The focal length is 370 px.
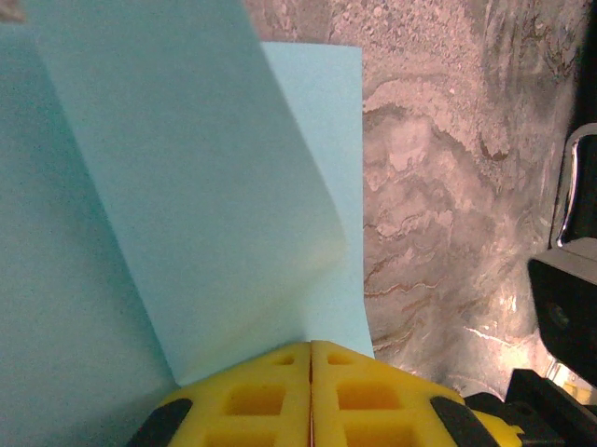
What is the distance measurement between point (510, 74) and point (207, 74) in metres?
0.153

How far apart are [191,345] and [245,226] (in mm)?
24

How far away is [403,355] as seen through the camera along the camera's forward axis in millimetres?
138

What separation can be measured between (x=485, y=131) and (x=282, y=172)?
11.6 centimetres

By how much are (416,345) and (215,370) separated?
0.097 meters

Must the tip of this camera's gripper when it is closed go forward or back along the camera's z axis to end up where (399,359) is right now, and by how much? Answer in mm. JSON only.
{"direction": "forward", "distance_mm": 43}

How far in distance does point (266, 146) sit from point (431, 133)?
0.072m

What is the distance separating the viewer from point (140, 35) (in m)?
0.053

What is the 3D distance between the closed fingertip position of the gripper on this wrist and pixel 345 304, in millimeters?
19

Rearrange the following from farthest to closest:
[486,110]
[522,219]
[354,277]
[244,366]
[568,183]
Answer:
[568,183]
[522,219]
[486,110]
[354,277]
[244,366]

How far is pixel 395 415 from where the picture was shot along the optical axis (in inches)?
2.31

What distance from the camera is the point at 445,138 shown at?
12.9 centimetres

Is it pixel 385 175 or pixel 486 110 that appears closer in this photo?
pixel 385 175

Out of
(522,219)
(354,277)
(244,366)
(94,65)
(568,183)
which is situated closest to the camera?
(94,65)

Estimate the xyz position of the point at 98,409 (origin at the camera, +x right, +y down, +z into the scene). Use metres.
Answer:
(-0.034, 0.031, 0.060)

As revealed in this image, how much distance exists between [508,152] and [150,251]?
0.581 feet

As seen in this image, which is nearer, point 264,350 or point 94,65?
point 94,65

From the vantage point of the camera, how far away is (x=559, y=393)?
144 mm

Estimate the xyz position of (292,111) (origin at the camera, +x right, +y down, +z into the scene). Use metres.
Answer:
(-0.002, -0.023, 0.076)

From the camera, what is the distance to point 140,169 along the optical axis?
0.056 m

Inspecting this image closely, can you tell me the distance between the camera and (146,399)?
66 millimetres

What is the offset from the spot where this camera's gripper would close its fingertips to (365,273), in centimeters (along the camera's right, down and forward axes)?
(1.7, -2.0, 1.6)

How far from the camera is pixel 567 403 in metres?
0.138

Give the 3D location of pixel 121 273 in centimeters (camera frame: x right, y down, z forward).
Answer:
(-2.9, 0.8, 5.9)

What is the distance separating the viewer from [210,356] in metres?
0.072

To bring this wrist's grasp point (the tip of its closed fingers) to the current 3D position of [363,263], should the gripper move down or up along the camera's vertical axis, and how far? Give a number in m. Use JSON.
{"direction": "up", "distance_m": 0.024}

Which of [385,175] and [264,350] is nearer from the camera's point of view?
[264,350]
